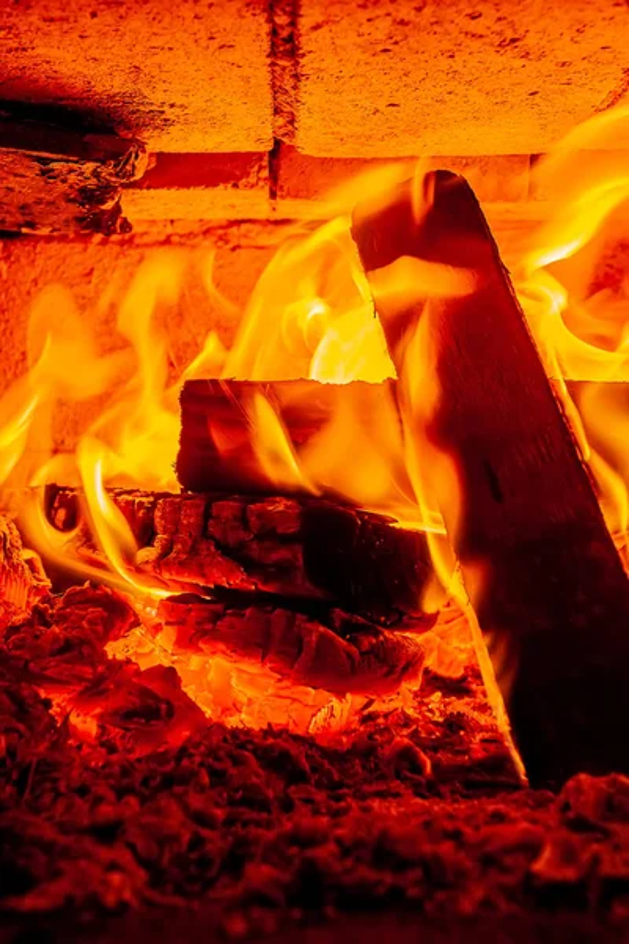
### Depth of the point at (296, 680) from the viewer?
It's 29.4 in away.

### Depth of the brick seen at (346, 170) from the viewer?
It's 38.1 in away.

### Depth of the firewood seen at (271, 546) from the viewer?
It's 29.7 in away.

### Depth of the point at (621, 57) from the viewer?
It's 30.2 in away.

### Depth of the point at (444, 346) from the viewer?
It's 30.6 in away.

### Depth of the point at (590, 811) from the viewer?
It's 22.3 in away.

